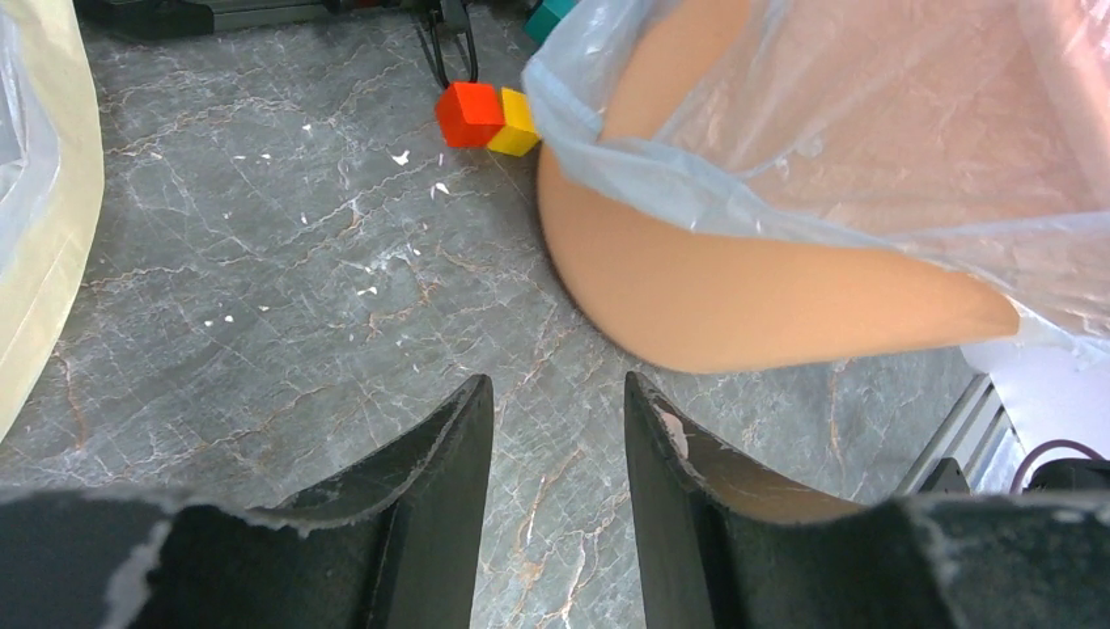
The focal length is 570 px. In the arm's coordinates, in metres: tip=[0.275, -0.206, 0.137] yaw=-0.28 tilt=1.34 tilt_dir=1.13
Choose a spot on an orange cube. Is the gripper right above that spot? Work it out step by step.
Orange cube: pixel (467, 108)
Going straight down, the gripper lands at: (395, 455)
Offset right in the image ~ 0.010 m
Offset up in the image ~ 0.178 m
Image right, in the arm's axes = (cos(yaw), sin(yaw)) = (cos(-0.28), sin(-0.28)) = (0.961, -0.276)
Image up, in the arm's axes = (-sin(yaw), cos(yaw)) = (0.276, 0.961)
Move = offset right * image right + offset up * image up = 0.010 * (0.961, -0.276) + 0.178 * (0.276, 0.961) = (0.059, 0.168) m
Target = tip + move = (0.275, -0.206) + (0.059, 0.168) = (0.334, -0.038) m
Length of the move = sqrt(0.059**2 + 0.168**2) = 0.178 m
Lined up (within 0.02 m)? 0.178 >= 0.02, so no
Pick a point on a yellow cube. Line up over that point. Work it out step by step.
Yellow cube: pixel (515, 140)
Going straight down, the gripper lands at: (395, 455)
Offset right in the image ~ 0.044 m
Offset up in the image ~ 0.178 m
Image right, in the arm's axes = (cos(yaw), sin(yaw)) = (cos(-0.28), sin(-0.28)) = (0.961, -0.276)
Image up, in the arm's axes = (-sin(yaw), cos(yaw)) = (0.276, 0.961)
Move = offset right * image right + offset up * image up = 0.044 * (0.961, -0.276) + 0.178 * (0.276, 0.961) = (0.091, 0.159) m
Target = tip + move = (0.275, -0.206) + (0.091, 0.159) = (0.366, -0.047) m
Length of the move = sqrt(0.091**2 + 0.159**2) = 0.183 m
Lined up before the move (within 0.02 m)? 0.183 >= 0.02, so no
